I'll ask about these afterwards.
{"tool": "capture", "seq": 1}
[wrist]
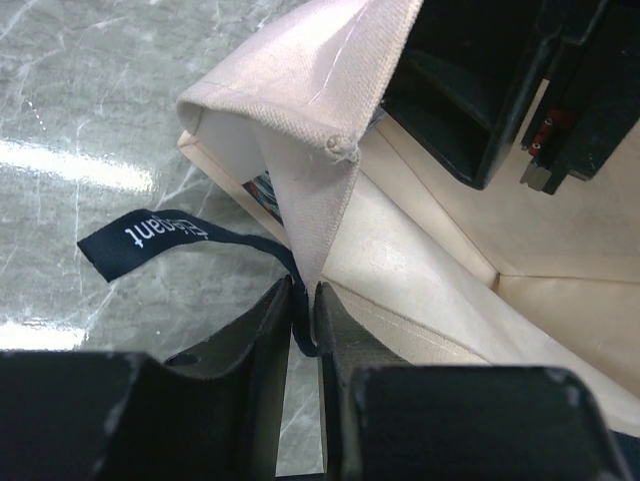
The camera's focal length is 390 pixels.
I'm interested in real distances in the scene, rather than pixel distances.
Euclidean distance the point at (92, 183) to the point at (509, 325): 29 centimetres.
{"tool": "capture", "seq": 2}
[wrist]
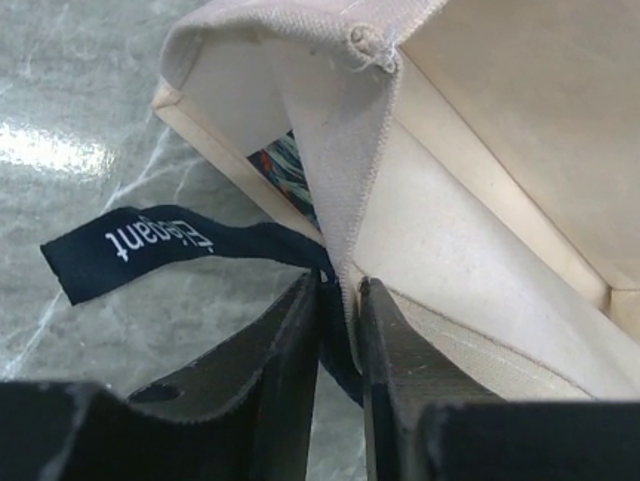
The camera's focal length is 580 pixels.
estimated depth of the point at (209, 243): 34 centimetres.
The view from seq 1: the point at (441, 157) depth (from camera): 13 centimetres.
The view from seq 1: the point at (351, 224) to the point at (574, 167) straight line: 8 centimetres.
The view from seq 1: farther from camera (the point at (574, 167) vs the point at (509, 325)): The point at (509, 325).
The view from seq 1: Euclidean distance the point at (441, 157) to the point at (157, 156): 24 centimetres.
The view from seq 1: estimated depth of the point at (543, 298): 36 centimetres.
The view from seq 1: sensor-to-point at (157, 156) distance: 30 centimetres.
